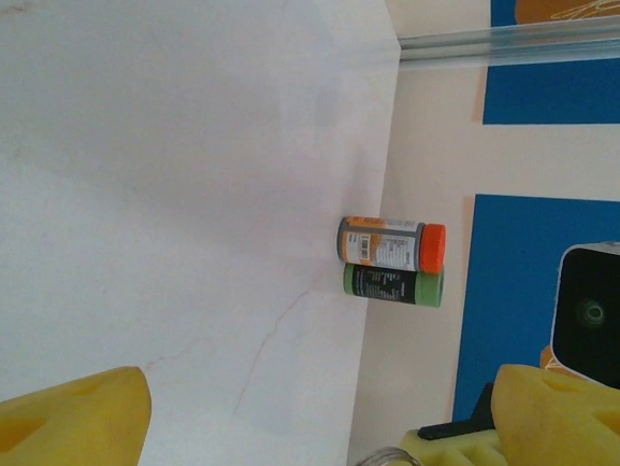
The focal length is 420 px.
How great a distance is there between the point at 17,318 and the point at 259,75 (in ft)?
0.688

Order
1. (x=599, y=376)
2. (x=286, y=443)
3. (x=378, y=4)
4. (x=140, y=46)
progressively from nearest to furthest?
(x=599, y=376)
(x=140, y=46)
(x=286, y=443)
(x=378, y=4)

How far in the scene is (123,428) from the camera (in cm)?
8.4

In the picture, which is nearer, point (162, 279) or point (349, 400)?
point (162, 279)

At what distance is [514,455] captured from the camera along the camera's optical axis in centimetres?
8.6

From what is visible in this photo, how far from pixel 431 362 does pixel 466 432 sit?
527 mm

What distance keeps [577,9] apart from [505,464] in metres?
0.669

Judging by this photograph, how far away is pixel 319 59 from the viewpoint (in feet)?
1.250

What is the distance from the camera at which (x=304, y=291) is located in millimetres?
396

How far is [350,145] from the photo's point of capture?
478 millimetres

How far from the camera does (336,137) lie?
1.433 ft

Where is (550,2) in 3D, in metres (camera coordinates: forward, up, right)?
(0.566, 0.315, 0.330)

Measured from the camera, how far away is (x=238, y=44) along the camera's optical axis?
267mm

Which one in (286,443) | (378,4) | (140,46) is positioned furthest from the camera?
(378,4)

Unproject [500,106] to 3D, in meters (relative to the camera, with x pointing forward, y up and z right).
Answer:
(0.645, 0.196, 0.294)

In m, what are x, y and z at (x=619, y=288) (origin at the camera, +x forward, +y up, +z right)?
(0.124, -0.017, 0.092)

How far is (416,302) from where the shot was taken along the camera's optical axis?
0.467m

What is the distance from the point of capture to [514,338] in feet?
1.910

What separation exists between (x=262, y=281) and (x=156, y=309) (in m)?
0.110

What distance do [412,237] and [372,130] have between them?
18.4cm

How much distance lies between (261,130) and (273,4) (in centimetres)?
9.2

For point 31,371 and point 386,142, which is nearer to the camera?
point 31,371

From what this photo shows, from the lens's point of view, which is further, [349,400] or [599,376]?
[349,400]
